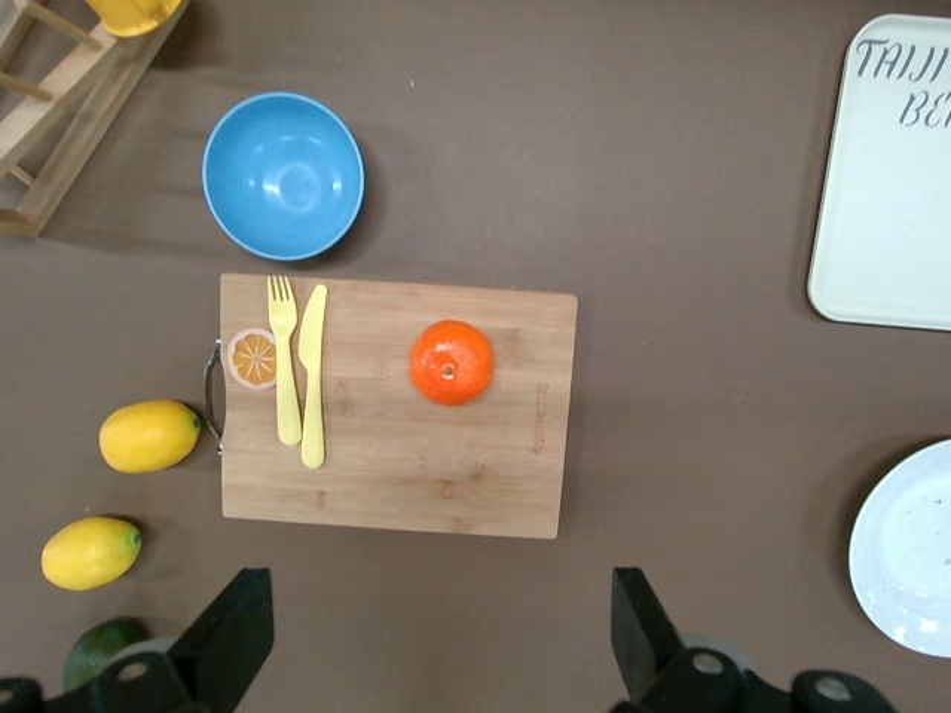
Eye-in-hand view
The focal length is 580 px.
[request] Which one is physically more compact, the blue bowl at (283, 167) or the orange at (450, 357)?
[reply] the orange
[request] Given that the plate at (899, 548) won't move, must the wooden cutting board at (413, 464) go left or right to reach it?
[reply] right
[request] what move in the camera's directions, left/right, up/down and forward/back, gets the plate at (899, 548) to where the orange at (450, 357) is? In millimeters, please.
[reply] 442 millimeters left; 190 millimeters up; 93 millimeters back
[request] Ignoring horizontal offset, is the plate at (899, 548) down or up from the blue bowl at (283, 167) in the frame?
[reply] down
[request] Which way along the image's horizontal axis does the blue bowl at (283, 167) need to go to meet the plate at (899, 548)? Reply with left or right.
[reply] right
